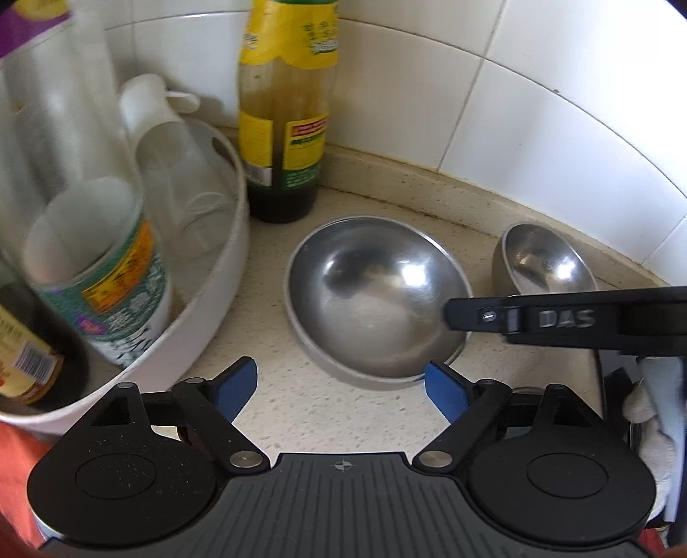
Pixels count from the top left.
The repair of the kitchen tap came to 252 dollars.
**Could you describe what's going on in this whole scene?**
A black gripper with blue pads on its fingers reaches toward the corner of a speckled counter against white tiles. Two metal bowls sit on the counter, with a yellow-labelled bottle standing behind them. On the left, a round white tray holds bottles, a clear container and a patterned cup.

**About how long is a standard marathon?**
About 42 kilometres

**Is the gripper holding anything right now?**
No, its fingers are open and nothing appears to be held between them.

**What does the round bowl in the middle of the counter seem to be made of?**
It seems to be made of shiny metal, probably stainless steel.

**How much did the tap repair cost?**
252 dollars

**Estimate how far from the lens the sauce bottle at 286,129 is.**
about 192 millimetres

